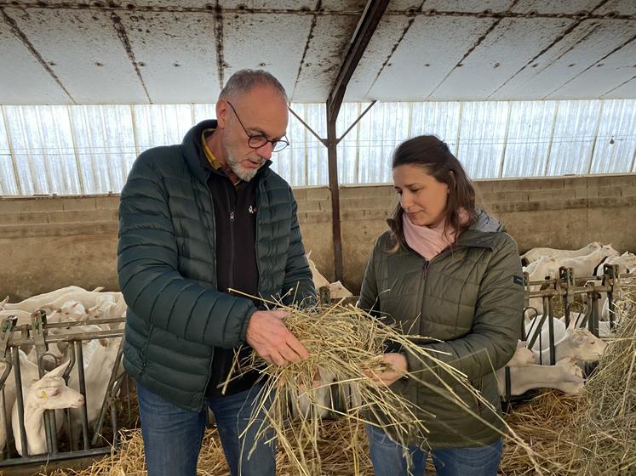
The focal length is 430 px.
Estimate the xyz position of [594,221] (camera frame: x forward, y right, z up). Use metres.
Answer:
(9.12, 5.83, 0.35)

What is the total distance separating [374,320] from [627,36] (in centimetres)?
620

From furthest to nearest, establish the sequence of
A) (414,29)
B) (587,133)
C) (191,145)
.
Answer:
1. (587,133)
2. (414,29)
3. (191,145)

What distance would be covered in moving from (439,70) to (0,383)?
609 centimetres

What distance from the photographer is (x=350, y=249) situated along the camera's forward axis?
27.6 ft

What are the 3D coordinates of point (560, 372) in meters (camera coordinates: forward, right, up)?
(3.51, 1.97, -1.10)

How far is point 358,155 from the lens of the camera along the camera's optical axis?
8641mm

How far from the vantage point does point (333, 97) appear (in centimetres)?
656

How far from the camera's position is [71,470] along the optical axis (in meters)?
3.08

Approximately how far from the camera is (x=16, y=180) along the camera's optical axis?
7836mm

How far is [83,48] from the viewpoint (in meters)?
4.86

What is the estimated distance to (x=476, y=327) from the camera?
1.64 m

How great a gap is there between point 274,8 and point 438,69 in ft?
9.25

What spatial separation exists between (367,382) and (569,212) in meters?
9.36

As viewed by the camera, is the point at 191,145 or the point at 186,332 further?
the point at 191,145

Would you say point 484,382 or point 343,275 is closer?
point 484,382

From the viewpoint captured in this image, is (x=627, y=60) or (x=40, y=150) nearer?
(x=627, y=60)

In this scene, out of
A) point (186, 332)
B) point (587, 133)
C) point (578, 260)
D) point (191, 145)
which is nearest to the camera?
point (186, 332)

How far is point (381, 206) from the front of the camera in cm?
849

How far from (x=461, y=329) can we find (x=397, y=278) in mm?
317

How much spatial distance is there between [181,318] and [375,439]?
3.22 feet

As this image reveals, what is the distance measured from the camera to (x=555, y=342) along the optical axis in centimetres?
409

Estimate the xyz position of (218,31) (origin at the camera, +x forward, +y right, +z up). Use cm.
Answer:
(458, -105, 219)
